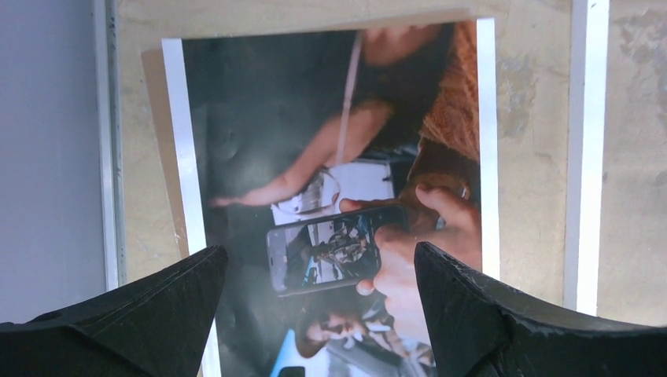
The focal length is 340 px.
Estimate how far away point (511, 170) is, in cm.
33.1
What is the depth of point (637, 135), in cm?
33.3
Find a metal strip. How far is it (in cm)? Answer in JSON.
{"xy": [587, 66], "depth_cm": 32.1}
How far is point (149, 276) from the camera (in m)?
0.100
